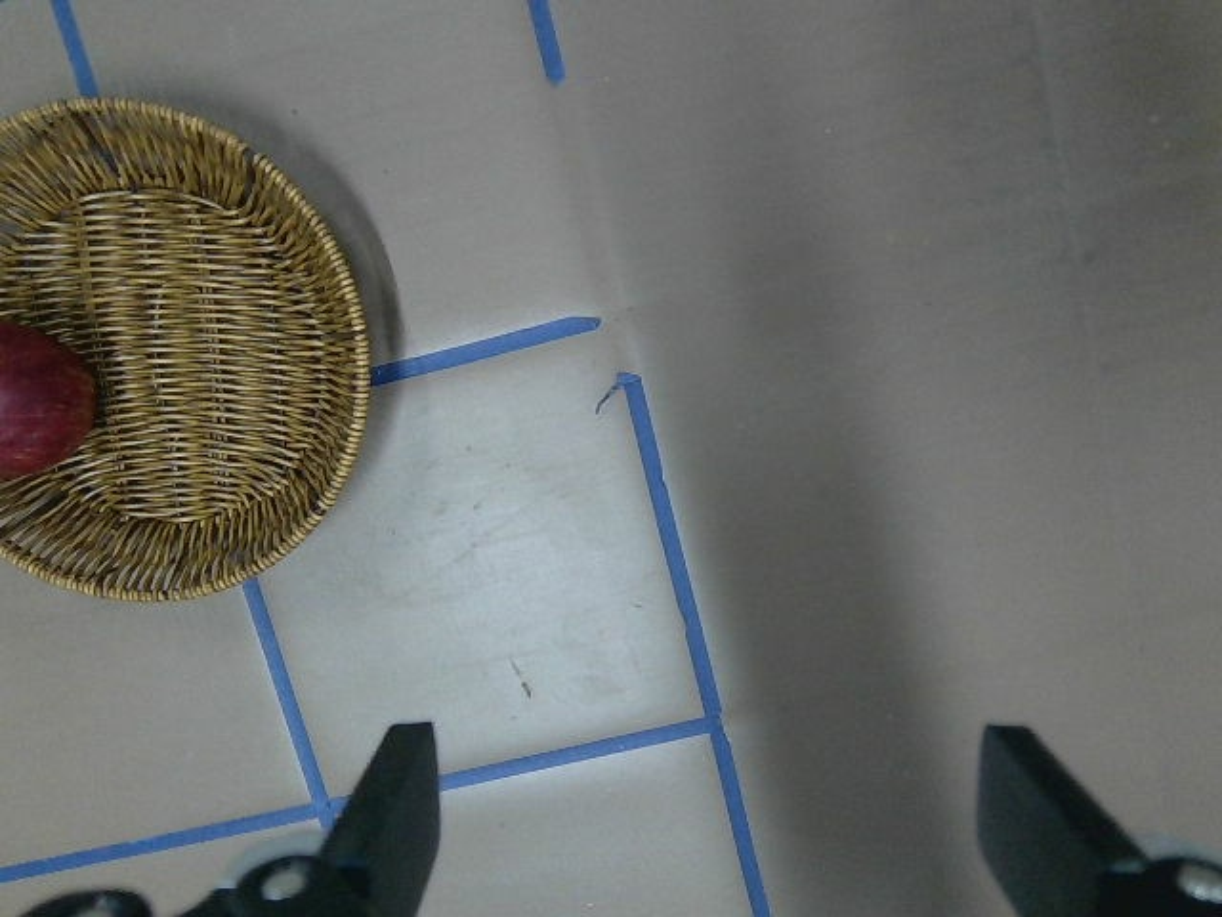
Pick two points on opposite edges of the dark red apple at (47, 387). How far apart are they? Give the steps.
Real size ≈ 6.6 cm
Edge pixels: (47, 335), (47, 467)
Size in the image = 467 - 335 = 132 px
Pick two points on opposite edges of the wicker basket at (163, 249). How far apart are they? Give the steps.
Real size ≈ 24.1 cm
Edge pixels: (184, 115), (184, 597)
Size in the image = 597 - 115 = 482 px
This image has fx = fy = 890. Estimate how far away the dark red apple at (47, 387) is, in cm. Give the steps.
Distance = focal length × real size / size in the image = 890 × 6.6 / 132 = 44.5 cm
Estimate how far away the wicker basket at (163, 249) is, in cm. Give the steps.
Distance = focal length × real size / size in the image = 890 × 24.1 / 482 = 44.5 cm
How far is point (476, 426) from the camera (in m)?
0.482
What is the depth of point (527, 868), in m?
0.528
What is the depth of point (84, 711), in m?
0.520
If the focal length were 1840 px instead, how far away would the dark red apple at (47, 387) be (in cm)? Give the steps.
Distance = focal length × real size / size in the image = 1840 × 6.6 / 132 = 92.0 cm
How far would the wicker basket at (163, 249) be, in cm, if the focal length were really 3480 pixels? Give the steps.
Distance = focal length × real size / size in the image = 3480 × 24.1 / 482 = 174.0 cm
